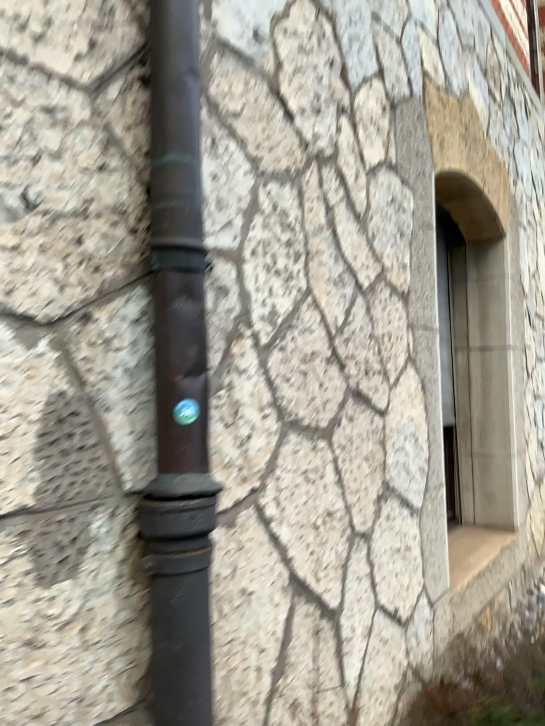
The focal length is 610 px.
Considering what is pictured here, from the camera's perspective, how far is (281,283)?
5.28ft

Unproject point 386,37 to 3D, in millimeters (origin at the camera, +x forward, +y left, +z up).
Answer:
(2350, -444, 1233)

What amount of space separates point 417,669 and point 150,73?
2.16m

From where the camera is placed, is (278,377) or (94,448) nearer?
(94,448)

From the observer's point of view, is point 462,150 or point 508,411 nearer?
point 462,150

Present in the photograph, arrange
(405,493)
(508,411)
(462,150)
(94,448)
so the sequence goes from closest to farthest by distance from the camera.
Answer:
(94,448) → (405,493) → (462,150) → (508,411)

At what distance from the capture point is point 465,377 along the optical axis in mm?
3898

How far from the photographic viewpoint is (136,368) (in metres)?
1.16

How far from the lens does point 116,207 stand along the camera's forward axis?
113 cm

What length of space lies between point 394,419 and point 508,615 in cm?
117

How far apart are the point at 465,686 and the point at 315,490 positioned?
0.89 m

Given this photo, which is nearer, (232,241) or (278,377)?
(232,241)

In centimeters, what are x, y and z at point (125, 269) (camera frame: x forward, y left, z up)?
(116, 28, 16)

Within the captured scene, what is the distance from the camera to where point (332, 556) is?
1739 mm

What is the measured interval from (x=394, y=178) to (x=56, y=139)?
1.61m

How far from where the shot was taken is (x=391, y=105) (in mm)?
2371

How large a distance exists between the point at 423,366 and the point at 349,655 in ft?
3.84

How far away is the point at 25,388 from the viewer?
3.21 ft

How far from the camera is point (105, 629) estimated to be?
1.07 meters

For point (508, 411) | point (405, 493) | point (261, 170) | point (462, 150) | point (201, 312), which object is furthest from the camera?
point (508, 411)

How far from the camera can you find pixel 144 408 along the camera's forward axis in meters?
1.15

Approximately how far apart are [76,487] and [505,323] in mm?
3263

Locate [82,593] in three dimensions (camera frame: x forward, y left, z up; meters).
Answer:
(1.03, 0.32, -0.40)
